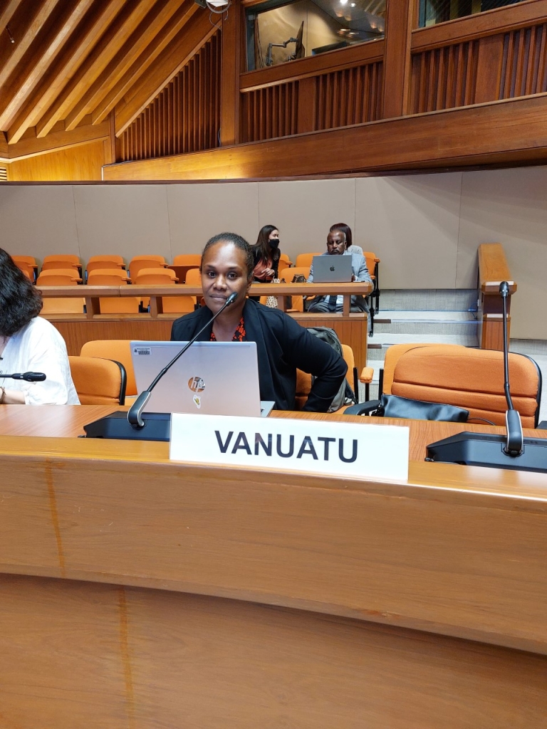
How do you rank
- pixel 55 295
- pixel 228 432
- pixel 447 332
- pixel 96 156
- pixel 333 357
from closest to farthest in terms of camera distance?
pixel 228 432
pixel 333 357
pixel 55 295
pixel 447 332
pixel 96 156

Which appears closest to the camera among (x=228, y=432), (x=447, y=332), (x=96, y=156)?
(x=228, y=432)

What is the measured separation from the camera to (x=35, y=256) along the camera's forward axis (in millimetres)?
6504

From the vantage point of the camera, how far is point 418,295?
235 inches

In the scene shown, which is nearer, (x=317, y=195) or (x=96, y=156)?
(x=317, y=195)

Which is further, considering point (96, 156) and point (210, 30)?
point (96, 156)

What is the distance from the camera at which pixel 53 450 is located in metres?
0.68

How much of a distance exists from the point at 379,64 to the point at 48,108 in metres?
5.97

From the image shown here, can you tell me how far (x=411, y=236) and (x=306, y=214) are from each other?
4.31ft

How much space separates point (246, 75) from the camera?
21.4ft

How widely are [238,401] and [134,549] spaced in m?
0.44

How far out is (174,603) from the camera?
0.67m

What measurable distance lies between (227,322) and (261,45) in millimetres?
6500

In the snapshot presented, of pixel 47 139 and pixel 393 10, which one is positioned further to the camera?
pixel 47 139

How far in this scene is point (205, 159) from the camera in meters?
6.96

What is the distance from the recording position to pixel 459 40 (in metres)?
5.08

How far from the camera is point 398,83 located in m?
5.31

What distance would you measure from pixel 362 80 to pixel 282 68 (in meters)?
1.14

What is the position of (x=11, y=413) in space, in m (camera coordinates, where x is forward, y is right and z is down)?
(1.18, -0.63, 0.12)

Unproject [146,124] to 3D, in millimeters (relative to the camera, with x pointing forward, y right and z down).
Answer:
(8211, -2124, -4004)

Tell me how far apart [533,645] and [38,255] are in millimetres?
7081

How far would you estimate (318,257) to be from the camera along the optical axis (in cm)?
338

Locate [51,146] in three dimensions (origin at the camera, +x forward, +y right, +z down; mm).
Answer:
(9250, -4176, -4109)
